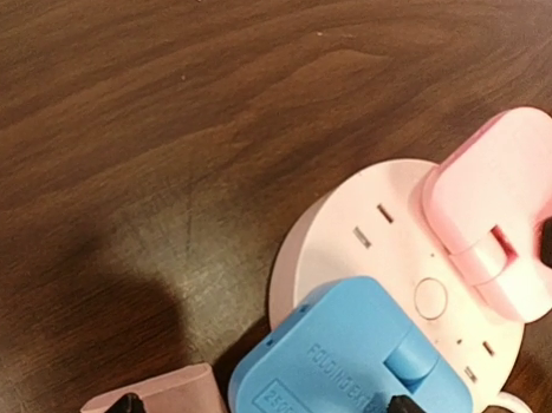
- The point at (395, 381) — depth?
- The depth of the point at (395, 381) is 9.8 cm.
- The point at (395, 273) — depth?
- The depth of the point at (395, 273) is 12.4 cm.
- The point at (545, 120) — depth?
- The depth of the point at (545, 120) is 11.5 cm.
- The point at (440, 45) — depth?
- The depth of the point at (440, 45) is 20.4 cm.
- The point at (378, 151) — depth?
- The depth of the point at (378, 151) is 17.1 cm.
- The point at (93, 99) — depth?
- The depth of the point at (93, 99) is 14.4 cm.
